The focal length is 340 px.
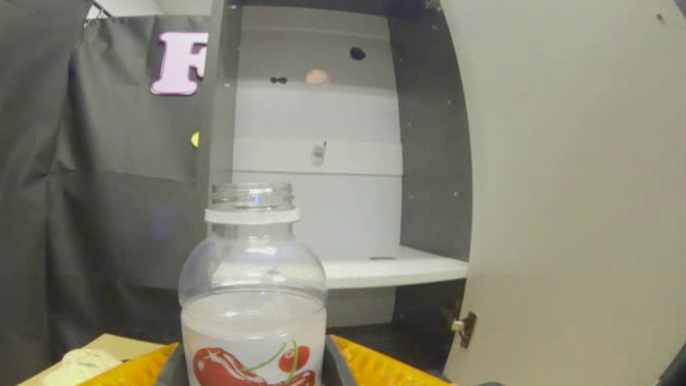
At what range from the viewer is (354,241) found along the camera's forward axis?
70.1cm

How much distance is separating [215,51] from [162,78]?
95.9cm

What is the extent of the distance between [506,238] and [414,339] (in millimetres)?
317

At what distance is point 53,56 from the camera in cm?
78.1

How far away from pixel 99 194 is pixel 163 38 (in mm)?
836

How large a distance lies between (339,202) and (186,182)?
589mm

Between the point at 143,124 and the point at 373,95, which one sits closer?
the point at 373,95

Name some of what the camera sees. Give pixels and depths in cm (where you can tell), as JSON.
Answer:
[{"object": "clear uncapped bottle", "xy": [255, 311]}, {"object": "pale yellow soft toy", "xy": [85, 364], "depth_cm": 36.1}]

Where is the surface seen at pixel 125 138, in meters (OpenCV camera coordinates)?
(-0.746, -0.215, 0.943)

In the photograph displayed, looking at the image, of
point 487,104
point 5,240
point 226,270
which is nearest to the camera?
point 226,270

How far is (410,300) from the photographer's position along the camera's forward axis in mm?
614

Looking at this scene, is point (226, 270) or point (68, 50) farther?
point (68, 50)

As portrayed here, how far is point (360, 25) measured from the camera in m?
0.74

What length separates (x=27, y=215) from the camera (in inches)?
26.28

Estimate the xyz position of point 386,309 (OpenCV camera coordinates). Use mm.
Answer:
(109, 286, 680)

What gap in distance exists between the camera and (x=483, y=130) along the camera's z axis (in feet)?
1.40

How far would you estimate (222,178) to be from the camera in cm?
46.2

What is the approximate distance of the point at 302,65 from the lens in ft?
2.27
